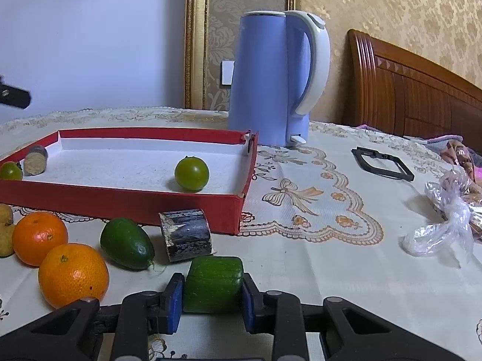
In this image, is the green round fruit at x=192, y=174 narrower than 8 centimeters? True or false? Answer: True.
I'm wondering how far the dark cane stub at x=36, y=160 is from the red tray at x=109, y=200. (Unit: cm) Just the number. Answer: 18.1
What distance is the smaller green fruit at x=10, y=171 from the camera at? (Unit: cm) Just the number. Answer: 27.3
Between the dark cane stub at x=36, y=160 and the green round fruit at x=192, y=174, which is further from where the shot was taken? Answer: dark cane stub
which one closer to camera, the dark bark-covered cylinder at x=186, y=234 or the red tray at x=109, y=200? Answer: dark bark-covered cylinder
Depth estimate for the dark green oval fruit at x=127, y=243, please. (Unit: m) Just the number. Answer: 0.176
